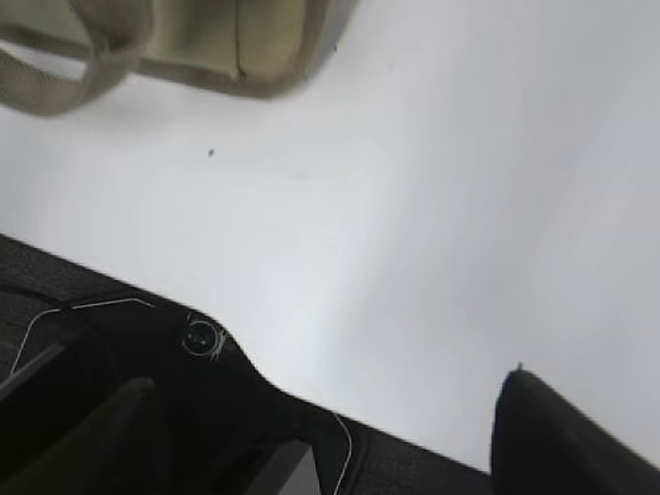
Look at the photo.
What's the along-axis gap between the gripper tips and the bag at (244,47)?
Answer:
~25 centimeters.
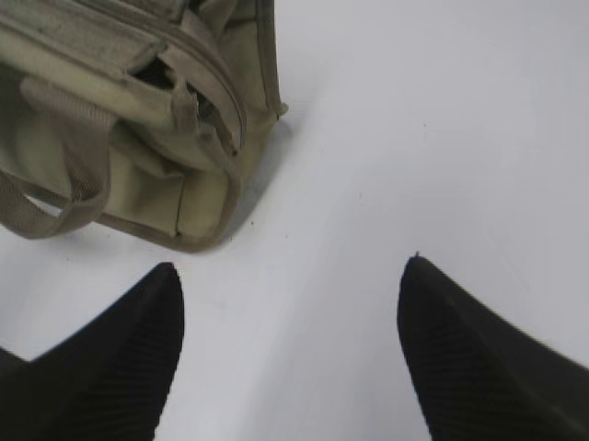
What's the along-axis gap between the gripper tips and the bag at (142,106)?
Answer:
~11 centimeters.
